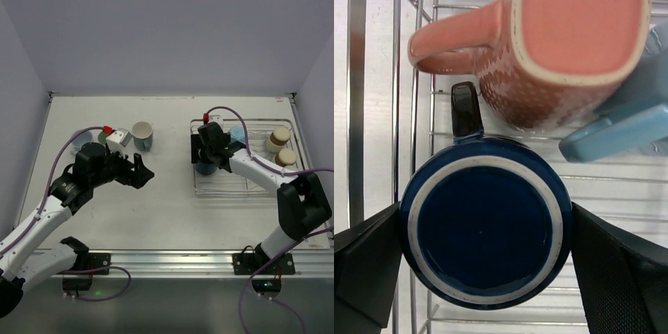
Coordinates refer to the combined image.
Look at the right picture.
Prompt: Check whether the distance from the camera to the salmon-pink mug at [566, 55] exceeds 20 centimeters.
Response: Nope

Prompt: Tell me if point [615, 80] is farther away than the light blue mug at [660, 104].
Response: Nope

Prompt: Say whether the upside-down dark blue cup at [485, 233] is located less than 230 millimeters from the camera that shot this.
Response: Yep

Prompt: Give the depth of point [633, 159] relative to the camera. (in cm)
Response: Roughly 23.7 centimeters

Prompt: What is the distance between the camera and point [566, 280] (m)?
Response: Roughly 0.247 meters

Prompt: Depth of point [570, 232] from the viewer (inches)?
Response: Roughly 4.9 inches

